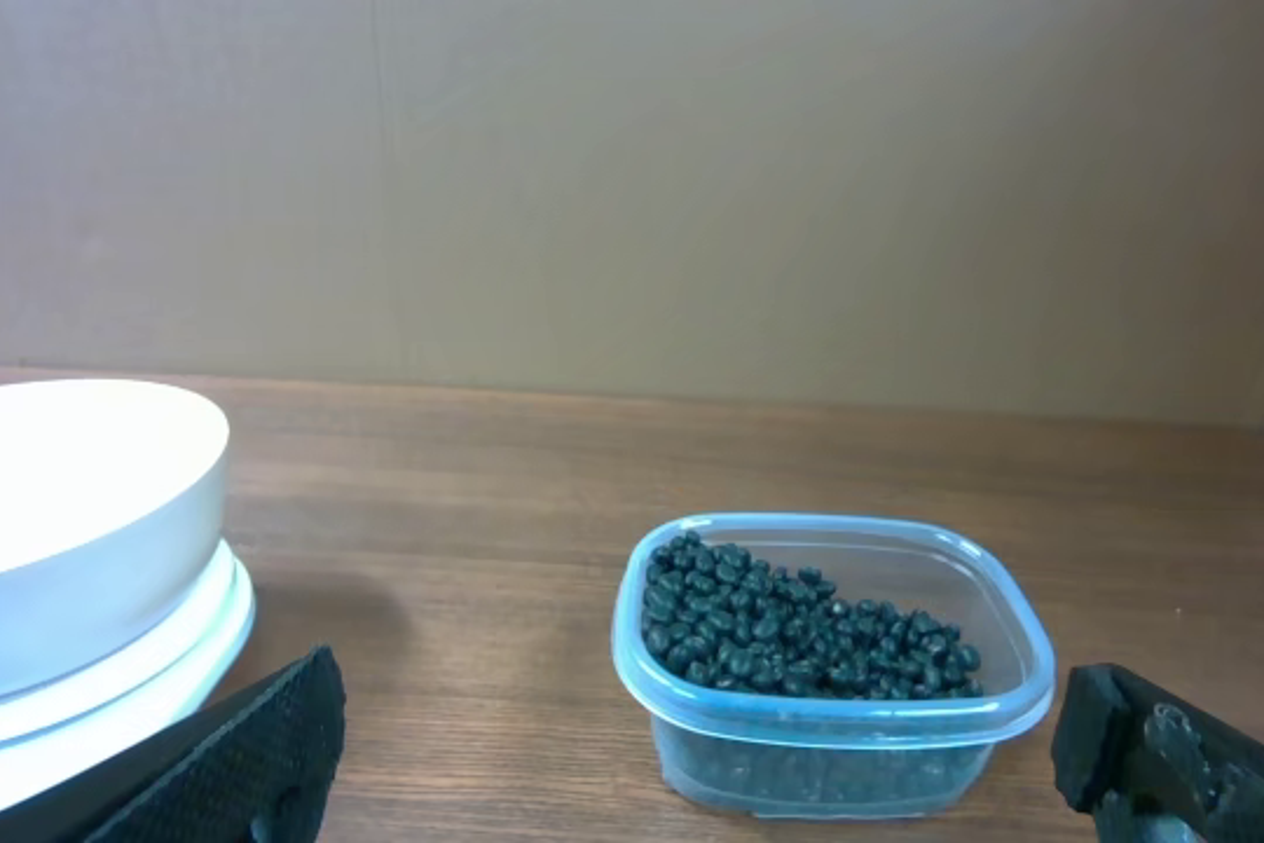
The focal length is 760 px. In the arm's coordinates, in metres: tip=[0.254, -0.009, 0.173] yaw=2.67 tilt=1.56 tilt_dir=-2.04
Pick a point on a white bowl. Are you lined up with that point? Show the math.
White bowl: at (99, 453)
Where the gripper would land if lowered vertically: below the picture
Offset right in the picture ≈ -0.287 m
Offset up in the picture ≈ 0.243 m
Picture right, in the arm's axes = (cos(yaw), sin(yaw)) = (cos(2.67), sin(2.67)) = (-0.891, 0.454)
Picture up, in the arm's axes = (-sin(yaw), cos(yaw)) = (-0.454, -0.891)
Move = offset right × picture right + offset up × picture up = -0.287 × (-0.891, 0.454) + 0.243 × (-0.454, -0.891) = (0.145, -0.347) m
Goal = tip + move = (0.254, -0.009) + (0.145, -0.347) = (0.399, -0.356) m
Distance to move = √(0.145² + (-0.347)²) = 0.376 m
Lined up (within 0.02 m)? 0.376 ≥ 0.02, so no
